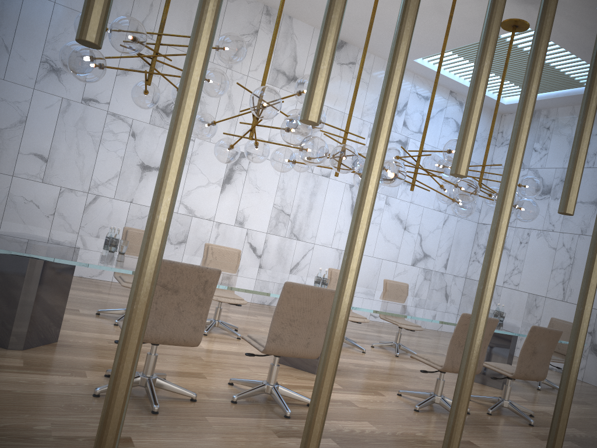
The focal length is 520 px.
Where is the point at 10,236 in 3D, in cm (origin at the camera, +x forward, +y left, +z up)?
(397, 221, -10)

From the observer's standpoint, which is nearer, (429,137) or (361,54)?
(361,54)

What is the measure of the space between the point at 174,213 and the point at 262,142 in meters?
3.26

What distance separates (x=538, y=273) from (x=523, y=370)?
5.31 metres

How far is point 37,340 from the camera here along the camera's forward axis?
4117 millimetres

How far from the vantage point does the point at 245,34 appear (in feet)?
28.2

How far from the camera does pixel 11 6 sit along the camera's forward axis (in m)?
7.01

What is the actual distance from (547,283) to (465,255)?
1982mm

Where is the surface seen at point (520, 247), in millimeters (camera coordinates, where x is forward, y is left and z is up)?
(10419, -4482, -476)

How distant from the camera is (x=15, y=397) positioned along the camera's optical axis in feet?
10.3

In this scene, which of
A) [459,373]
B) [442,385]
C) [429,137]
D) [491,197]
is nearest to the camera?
[459,373]

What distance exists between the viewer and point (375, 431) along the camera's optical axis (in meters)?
3.98

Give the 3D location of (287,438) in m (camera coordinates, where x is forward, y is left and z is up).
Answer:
(3.45, 0.08, -1.43)

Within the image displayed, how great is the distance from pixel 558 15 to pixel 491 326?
461 cm

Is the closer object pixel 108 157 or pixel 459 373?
pixel 459 373

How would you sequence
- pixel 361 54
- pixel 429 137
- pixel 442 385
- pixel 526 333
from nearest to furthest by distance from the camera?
pixel 442 385, pixel 526 333, pixel 361 54, pixel 429 137

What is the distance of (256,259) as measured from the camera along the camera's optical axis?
9.05 metres

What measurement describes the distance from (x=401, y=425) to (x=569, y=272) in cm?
663

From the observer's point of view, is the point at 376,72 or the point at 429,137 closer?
the point at 376,72

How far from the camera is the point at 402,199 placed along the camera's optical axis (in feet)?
34.3

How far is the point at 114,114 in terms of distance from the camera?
7.74 metres

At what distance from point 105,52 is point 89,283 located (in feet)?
11.1

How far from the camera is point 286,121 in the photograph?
450 cm
